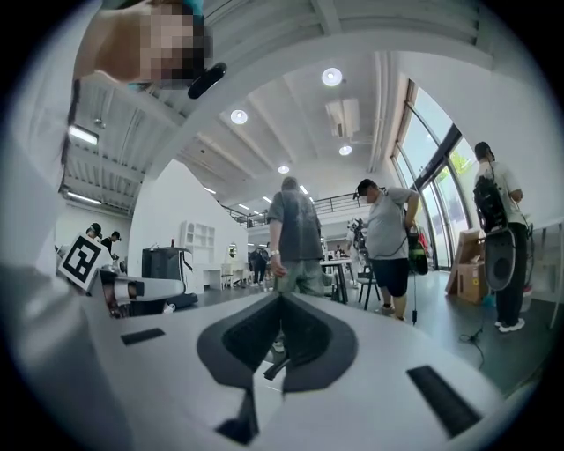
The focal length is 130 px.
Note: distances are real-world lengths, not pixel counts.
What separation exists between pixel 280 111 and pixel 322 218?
17.338 ft

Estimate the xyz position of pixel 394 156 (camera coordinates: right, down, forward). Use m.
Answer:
(4.829, -3.070, 4.344)

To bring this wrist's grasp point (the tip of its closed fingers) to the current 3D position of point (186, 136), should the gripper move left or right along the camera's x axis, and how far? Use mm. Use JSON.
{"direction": "left", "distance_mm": 1302}

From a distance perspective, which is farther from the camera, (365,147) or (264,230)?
(264,230)

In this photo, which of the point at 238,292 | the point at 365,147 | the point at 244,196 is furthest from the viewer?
the point at 244,196

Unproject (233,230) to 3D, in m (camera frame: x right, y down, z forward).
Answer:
(-2.041, 0.139, 5.230)

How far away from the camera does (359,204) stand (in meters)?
5.94

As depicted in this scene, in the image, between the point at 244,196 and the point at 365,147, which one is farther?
the point at 244,196

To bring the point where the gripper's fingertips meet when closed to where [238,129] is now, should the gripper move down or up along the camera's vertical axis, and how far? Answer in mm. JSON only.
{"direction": "up", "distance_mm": 4475}

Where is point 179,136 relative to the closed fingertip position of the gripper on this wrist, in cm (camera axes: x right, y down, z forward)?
(-144.8, -133.1, 125.3)

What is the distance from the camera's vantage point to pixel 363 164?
619.0 centimetres

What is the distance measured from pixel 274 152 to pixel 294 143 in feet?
4.23

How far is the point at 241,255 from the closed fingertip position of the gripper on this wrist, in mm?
5756

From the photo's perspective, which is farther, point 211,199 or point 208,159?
point 208,159

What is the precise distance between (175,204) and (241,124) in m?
4.48

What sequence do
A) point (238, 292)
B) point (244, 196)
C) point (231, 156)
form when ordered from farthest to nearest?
point (244, 196) > point (231, 156) > point (238, 292)

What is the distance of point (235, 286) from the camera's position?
418.1cm

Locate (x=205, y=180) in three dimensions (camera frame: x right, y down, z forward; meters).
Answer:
(-5.183, -3.151, 7.908)

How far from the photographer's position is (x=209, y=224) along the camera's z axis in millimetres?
4204

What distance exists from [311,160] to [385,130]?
14.085 ft

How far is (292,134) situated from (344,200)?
13.750 feet

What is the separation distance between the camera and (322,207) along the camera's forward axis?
6.84 metres

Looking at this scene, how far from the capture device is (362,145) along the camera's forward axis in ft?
17.44

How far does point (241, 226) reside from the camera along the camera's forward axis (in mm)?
5740

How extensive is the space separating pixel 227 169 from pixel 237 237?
4738 mm

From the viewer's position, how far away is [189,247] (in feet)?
10.88

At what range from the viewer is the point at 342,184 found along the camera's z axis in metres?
6.60
